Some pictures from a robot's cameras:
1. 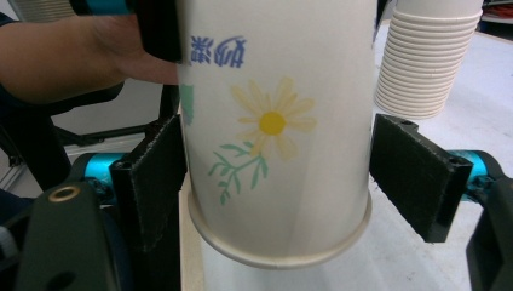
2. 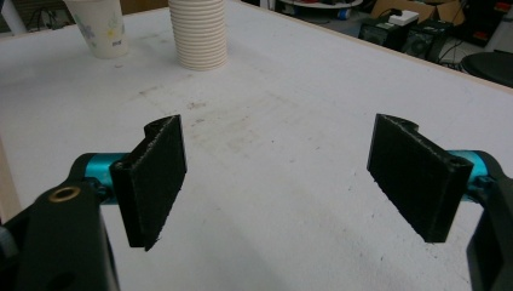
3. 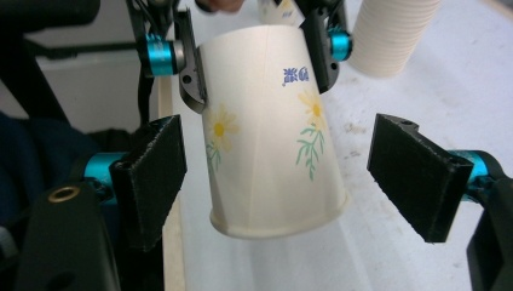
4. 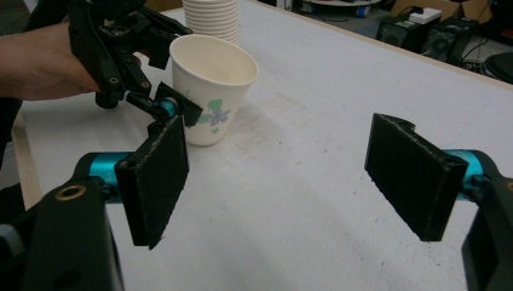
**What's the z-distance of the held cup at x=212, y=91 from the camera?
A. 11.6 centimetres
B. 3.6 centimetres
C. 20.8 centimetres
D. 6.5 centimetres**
C.

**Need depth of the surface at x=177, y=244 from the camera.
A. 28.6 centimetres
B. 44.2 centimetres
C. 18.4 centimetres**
C.

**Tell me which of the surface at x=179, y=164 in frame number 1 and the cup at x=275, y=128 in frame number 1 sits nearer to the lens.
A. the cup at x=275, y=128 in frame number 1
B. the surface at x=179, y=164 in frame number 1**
A.

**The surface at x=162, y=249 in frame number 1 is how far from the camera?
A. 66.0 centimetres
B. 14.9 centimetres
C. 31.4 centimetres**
C.

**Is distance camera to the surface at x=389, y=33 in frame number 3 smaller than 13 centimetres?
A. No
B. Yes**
A.

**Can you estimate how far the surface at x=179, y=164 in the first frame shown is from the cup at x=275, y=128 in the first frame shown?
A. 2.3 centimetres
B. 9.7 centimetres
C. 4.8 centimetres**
C.

